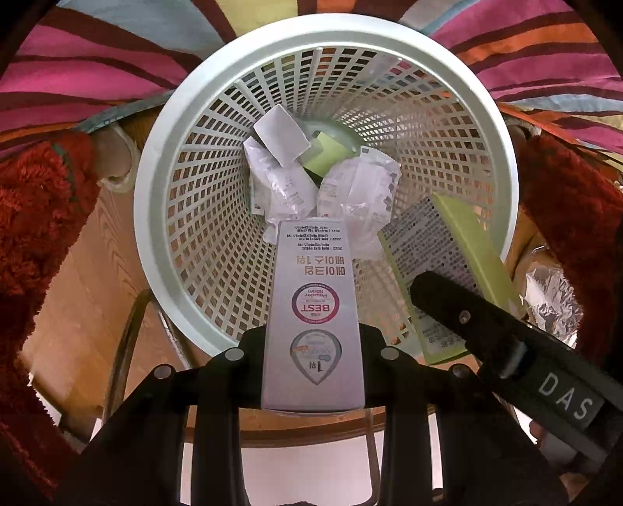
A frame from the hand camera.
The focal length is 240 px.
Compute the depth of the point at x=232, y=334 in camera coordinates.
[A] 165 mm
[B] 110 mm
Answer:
[A] 165 mm
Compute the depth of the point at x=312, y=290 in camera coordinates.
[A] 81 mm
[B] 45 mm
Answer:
[A] 81 mm
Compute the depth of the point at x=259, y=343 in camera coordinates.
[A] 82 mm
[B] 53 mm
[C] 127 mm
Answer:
[A] 82 mm
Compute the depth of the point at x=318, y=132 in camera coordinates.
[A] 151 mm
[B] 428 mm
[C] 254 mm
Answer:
[C] 254 mm
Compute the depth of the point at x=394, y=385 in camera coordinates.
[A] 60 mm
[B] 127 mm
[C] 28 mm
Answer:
[A] 60 mm
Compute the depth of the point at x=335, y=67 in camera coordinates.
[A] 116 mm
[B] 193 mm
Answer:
[A] 116 mm
